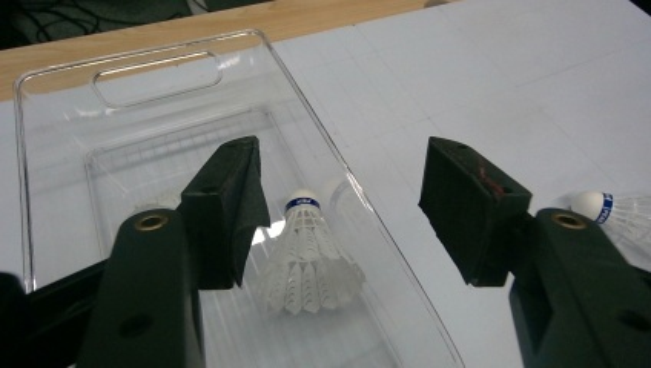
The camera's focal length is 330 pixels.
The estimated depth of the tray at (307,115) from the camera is 20.9 cm.
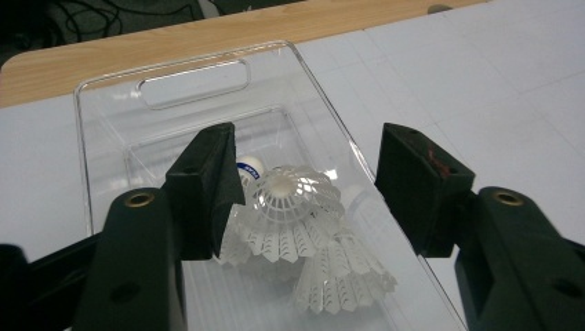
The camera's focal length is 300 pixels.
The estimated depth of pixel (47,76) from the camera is 31.6 cm.
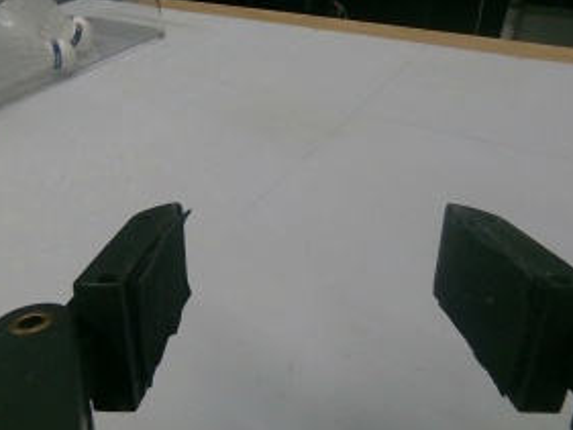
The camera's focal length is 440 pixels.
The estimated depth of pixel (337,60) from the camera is 39.5 cm.
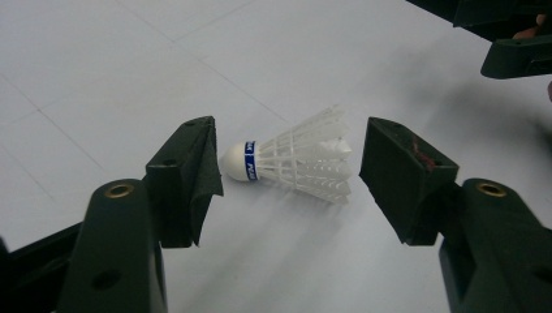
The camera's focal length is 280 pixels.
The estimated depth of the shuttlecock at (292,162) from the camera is 16.8 cm.
